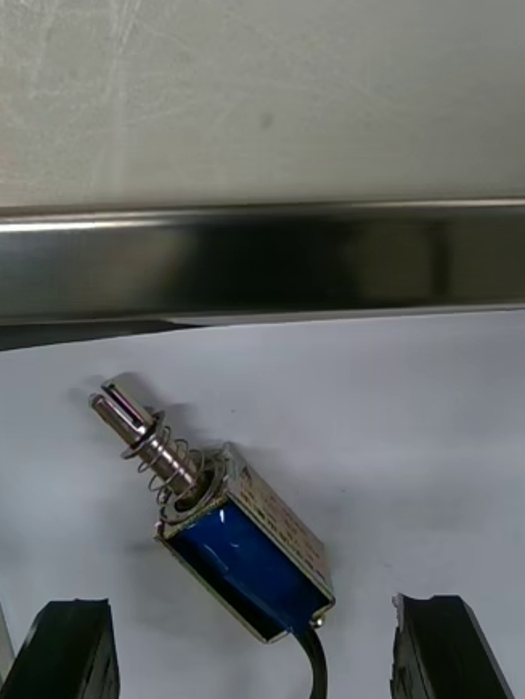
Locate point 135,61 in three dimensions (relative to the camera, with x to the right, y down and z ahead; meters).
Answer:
(-0.018, -0.040, 0.086)

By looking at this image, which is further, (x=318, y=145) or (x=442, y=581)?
(x=442, y=581)

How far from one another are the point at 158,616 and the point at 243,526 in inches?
1.49

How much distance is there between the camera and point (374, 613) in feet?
0.415

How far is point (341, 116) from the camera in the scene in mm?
90

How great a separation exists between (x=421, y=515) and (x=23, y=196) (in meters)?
0.088

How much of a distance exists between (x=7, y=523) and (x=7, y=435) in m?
0.018

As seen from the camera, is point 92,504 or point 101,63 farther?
point 92,504

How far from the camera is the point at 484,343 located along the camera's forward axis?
10.5 centimetres

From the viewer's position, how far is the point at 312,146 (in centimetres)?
9.2

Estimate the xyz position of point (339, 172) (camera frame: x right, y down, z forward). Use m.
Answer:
(0.012, -0.027, 0.094)

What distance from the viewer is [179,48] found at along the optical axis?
3.38 inches

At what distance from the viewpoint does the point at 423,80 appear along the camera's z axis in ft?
0.293

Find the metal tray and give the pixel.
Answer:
(276, 260)

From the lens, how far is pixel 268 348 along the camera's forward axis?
0.337ft

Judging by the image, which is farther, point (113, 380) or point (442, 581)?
point (442, 581)

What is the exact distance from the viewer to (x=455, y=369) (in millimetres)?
106

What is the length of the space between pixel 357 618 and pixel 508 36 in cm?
10.7
